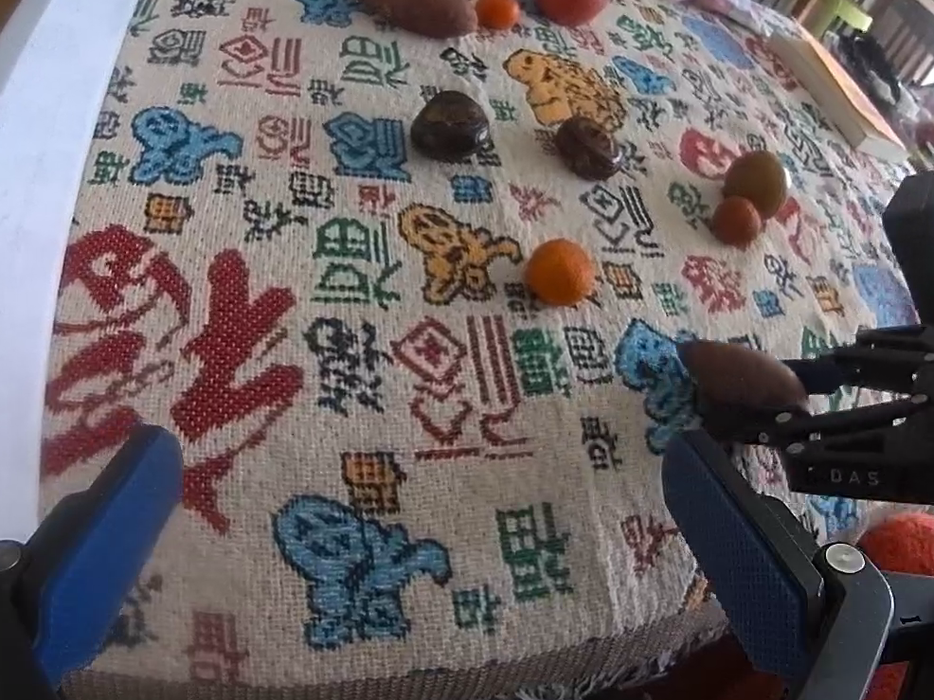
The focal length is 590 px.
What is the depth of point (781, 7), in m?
1.77
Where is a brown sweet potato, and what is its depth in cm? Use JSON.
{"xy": [428, 8], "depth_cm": 36.9}
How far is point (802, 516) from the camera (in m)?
0.23
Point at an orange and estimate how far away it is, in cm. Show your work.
Position in the image: (560, 273)
Edges: (536, 248), (585, 297)
Apparent span = sqrt((585 - 536)**2 + (297 - 248)**2) = 69 px
Actual span ~ 3.2 cm
Depth = focal length * actual span / apparent span = 590 * 3.2 / 69 = 27.4 cm
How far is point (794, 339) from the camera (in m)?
0.31
